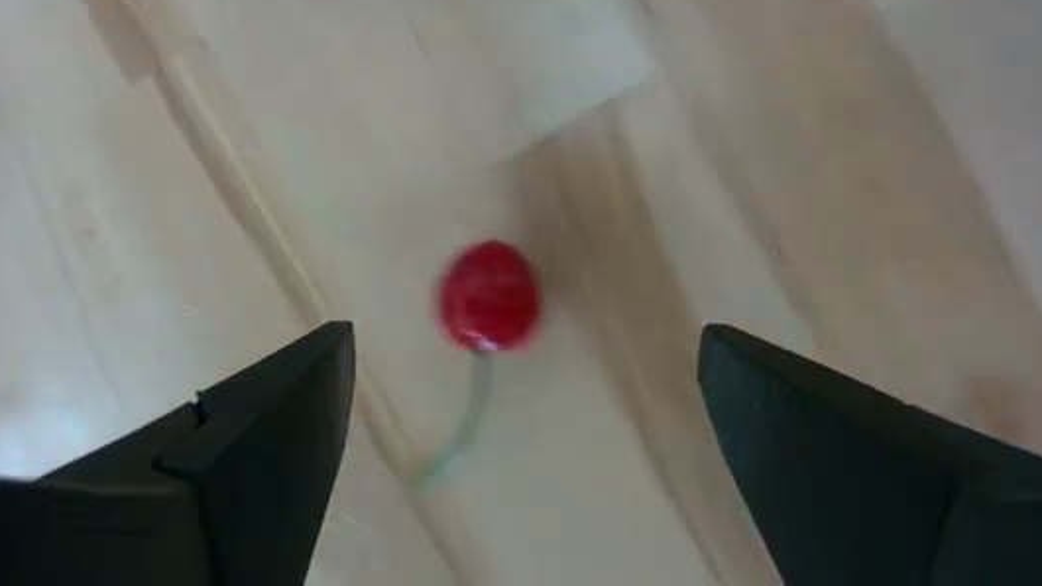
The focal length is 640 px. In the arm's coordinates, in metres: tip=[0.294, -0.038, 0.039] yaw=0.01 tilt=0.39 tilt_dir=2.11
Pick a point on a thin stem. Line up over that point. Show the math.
Thin stem: at (478, 398)
Going straight down, the gripper lands at: (548, 320)
Gap right in the picture: about -0.016 m
Gap up in the picture: about -0.018 m
Picture right, in the arm's axes = (cos(yaw), sin(yaw)) = (cos(0.01), sin(0.01)) = (1.000, 0.010)
Picture up, in the arm's axes = (-sin(yaw), cos(yaw)) = (-0.010, 1.000)
Move = gap right * picture right + gap up * picture up = -0.016 * (1.000, 0.010) + (-0.018) * (-0.010, 1.000) = (-0.016, -0.018) m
Target = tip + move = (0.294, -0.038) + (-0.016, -0.018) = (0.278, -0.056) m
Length of the move = sqrt((-0.016)^2 + (-0.018)^2) = 0.024 m
Lined up before moving (within 0.02 m)? 0.024 >= 0.02, so no
